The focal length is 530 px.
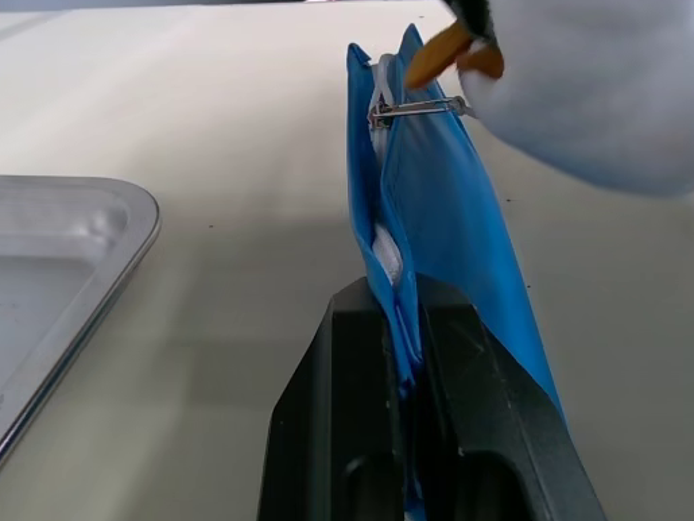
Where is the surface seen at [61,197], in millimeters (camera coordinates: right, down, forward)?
(-130, -29, 237)

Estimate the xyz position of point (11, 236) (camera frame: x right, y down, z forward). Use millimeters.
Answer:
(-155, -11, 240)

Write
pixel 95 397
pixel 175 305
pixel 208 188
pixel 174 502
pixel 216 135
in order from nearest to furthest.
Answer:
1. pixel 174 502
2. pixel 95 397
3. pixel 175 305
4. pixel 208 188
5. pixel 216 135

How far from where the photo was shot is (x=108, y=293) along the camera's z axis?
0.187 metres

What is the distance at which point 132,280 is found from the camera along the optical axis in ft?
0.689

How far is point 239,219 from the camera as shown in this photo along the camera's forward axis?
24.3 cm

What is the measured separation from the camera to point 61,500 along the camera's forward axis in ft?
0.451

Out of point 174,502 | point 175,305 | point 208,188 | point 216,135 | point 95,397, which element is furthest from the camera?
point 216,135

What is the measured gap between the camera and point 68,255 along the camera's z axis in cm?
23.0

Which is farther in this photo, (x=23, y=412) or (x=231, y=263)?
(x=231, y=263)

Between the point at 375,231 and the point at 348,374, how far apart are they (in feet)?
0.099

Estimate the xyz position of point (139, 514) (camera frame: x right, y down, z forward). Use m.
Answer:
(-0.052, 0.064, 0.133)

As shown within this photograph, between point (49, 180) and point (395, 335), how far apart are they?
22.6cm

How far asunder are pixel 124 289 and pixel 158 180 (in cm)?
9.5

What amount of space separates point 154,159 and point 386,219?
0.250 metres

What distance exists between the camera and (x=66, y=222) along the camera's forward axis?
0.236m

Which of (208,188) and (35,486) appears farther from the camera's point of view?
(208,188)

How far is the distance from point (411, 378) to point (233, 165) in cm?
24.0

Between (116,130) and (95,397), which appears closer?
(95,397)

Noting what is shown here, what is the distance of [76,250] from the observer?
22.9 cm

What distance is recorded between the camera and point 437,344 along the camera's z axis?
68mm

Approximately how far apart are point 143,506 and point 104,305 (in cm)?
7.6

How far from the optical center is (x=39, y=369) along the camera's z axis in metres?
0.163
